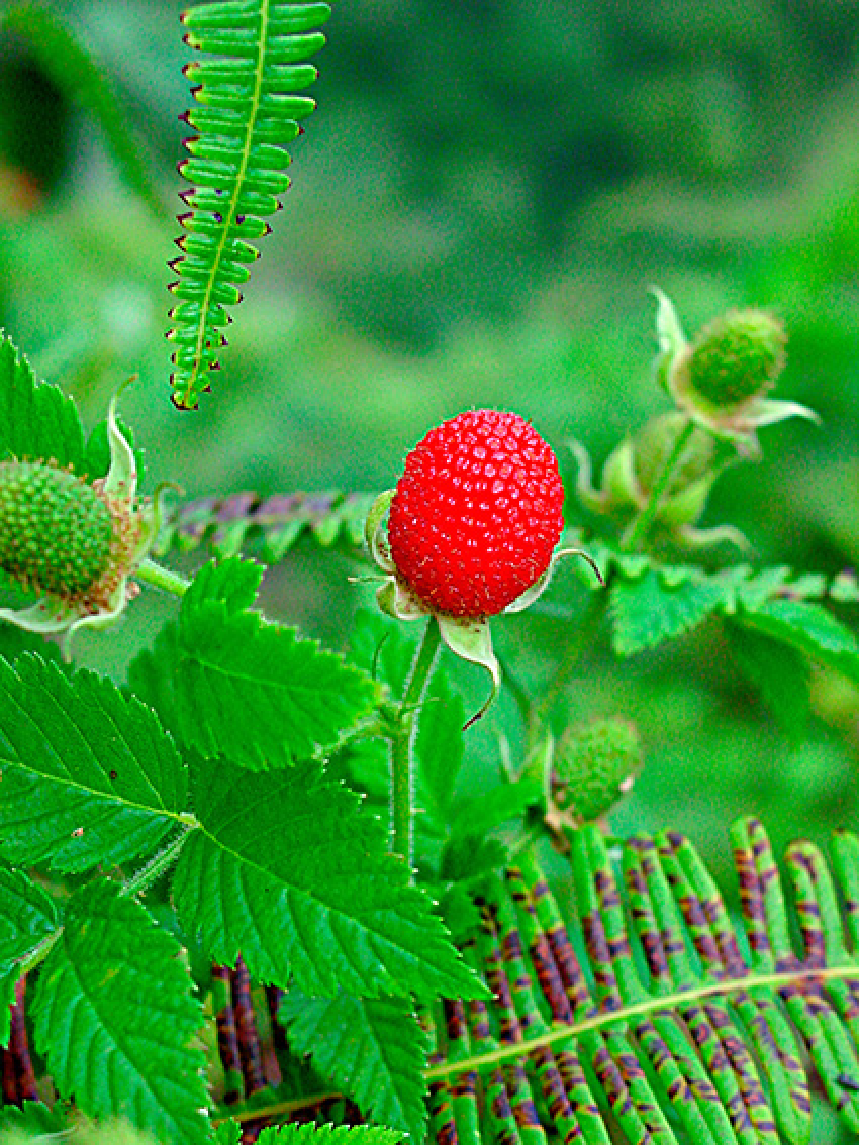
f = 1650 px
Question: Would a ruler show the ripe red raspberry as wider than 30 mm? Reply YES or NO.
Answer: NO

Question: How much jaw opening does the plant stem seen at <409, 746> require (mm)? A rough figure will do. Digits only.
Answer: 2

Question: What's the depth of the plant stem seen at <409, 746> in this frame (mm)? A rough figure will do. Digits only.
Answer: 155

